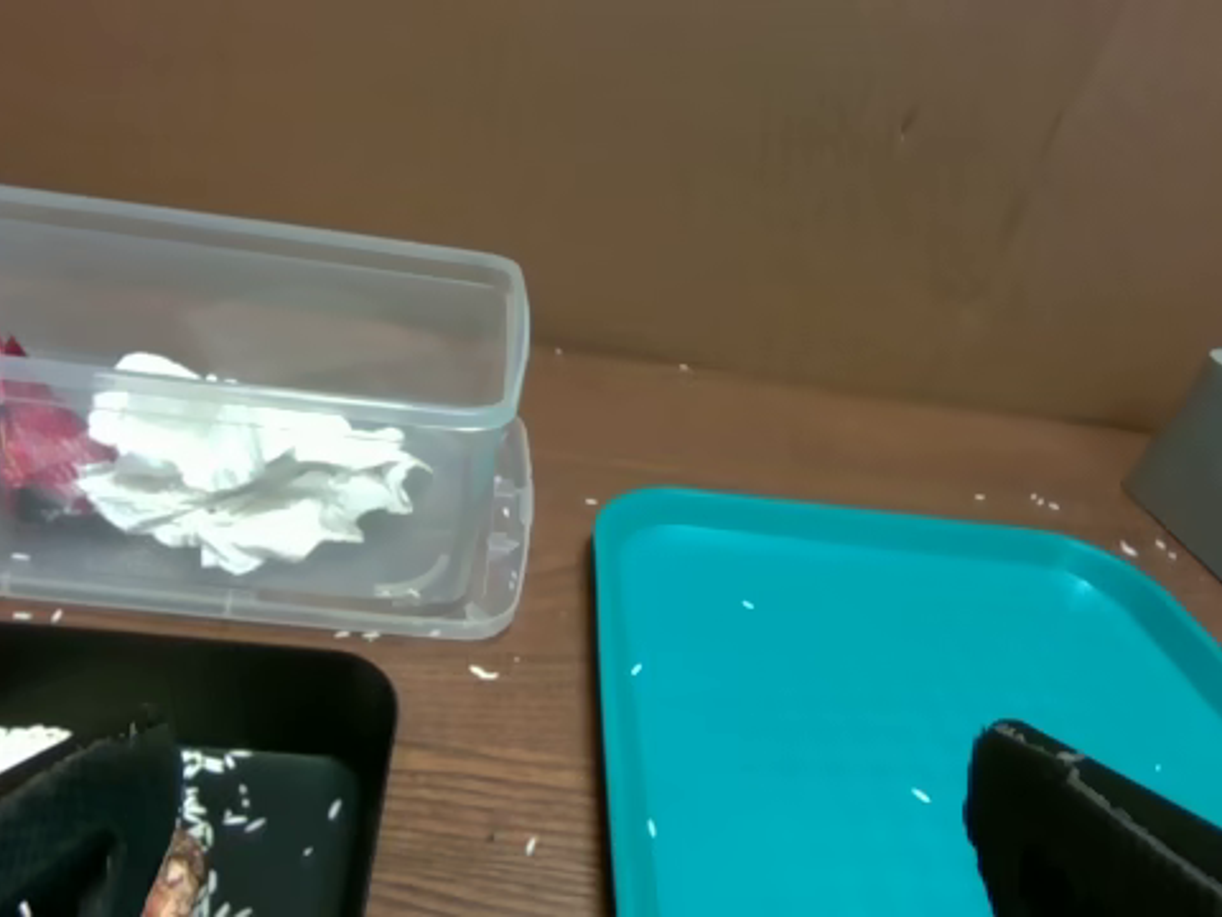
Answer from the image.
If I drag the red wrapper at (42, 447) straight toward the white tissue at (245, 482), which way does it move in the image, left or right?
Right
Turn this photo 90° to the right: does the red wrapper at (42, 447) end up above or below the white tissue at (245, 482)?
Above
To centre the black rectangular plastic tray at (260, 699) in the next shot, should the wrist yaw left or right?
Left
